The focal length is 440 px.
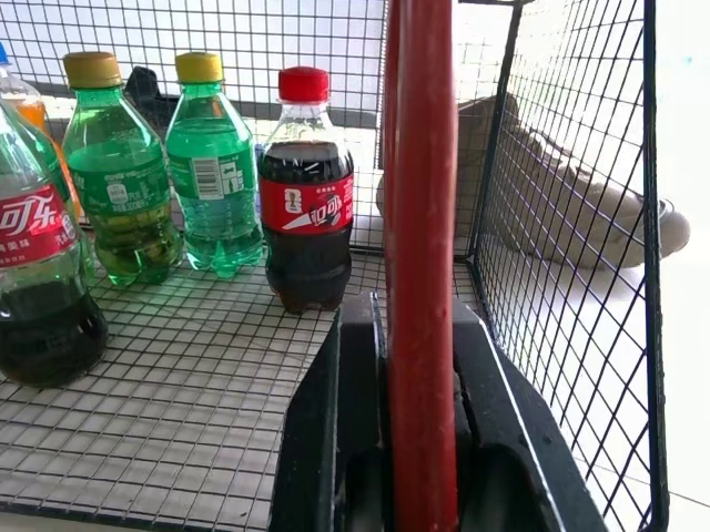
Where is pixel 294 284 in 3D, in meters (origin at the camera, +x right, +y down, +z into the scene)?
(-0.036, 0.012, 0.291)

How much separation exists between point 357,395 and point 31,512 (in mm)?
196

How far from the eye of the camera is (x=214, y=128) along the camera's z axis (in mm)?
296

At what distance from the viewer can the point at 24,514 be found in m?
0.18

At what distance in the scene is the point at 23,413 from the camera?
22.6 cm

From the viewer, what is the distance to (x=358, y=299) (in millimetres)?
83

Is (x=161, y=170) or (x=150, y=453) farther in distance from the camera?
(x=161, y=170)

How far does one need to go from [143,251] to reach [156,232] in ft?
0.05

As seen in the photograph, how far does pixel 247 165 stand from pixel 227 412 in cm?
17.1

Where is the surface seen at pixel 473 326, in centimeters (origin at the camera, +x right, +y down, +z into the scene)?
(2.1, 1.0, 7.5)

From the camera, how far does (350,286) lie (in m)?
0.34

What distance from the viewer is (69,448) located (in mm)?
208

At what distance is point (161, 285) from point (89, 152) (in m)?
0.11

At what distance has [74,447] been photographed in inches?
8.21

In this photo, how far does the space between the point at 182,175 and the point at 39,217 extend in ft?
0.33

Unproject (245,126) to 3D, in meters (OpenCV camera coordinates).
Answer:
(-0.075, -0.101, 0.316)

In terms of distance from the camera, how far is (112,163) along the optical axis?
0.917 feet

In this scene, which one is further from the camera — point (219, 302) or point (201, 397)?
point (219, 302)

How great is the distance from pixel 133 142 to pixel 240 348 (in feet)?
0.50

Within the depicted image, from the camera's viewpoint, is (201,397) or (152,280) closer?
(201,397)

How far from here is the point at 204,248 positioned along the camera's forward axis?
0.33 m
